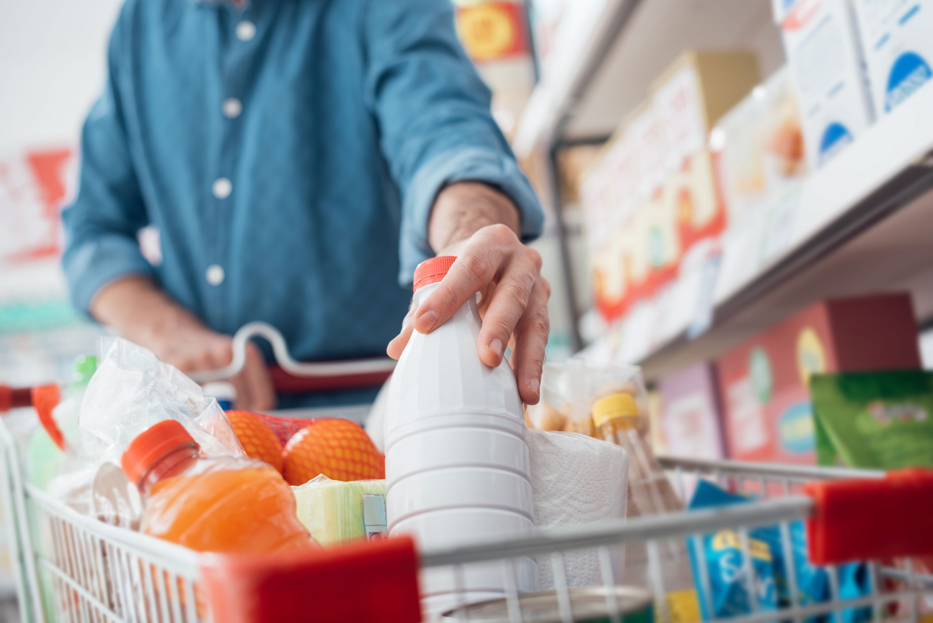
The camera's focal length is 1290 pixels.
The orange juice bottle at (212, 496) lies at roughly 76cm from the camera.
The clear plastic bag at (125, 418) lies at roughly 87cm from the camera.
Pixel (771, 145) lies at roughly 135cm from the camera.
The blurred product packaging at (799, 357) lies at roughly 138cm from the camera.
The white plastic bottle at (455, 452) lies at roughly 81cm from the camera.
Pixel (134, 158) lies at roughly 158cm from the camera.
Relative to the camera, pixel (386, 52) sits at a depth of 139cm.
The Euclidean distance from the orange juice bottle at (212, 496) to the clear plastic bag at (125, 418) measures 14cm.
